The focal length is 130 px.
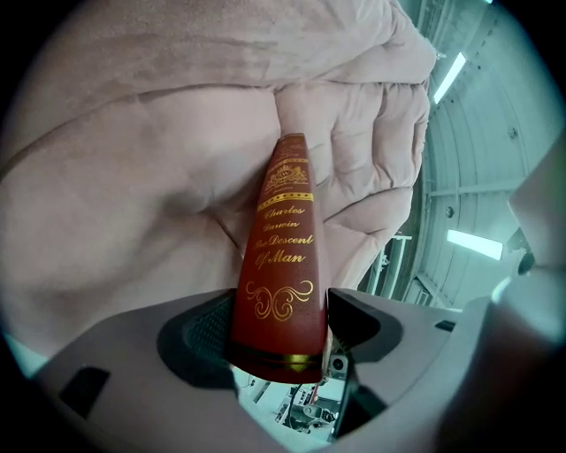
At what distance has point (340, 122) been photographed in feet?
0.82

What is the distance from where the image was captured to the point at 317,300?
6.9 centimetres

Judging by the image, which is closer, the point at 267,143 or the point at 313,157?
the point at 267,143

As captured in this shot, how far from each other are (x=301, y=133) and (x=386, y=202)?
1.249 ft

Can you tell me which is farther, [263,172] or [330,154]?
[330,154]

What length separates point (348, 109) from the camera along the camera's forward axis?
225 millimetres

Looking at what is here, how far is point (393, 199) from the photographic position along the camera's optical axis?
1.331 feet

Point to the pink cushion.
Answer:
(133, 220)

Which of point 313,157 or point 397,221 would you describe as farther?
point 397,221

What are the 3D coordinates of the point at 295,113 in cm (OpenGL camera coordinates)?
(1.9, 19.6, -19.9)

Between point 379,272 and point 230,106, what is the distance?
3379mm

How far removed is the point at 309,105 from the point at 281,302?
0.29 m

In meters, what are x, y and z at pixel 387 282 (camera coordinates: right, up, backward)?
(2.414, -1.392, -2.548)

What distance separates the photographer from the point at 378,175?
1.204 ft

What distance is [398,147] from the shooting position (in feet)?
0.96

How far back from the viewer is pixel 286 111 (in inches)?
7.57

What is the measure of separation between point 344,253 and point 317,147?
0.27 metres

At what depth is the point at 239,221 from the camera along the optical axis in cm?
18.7
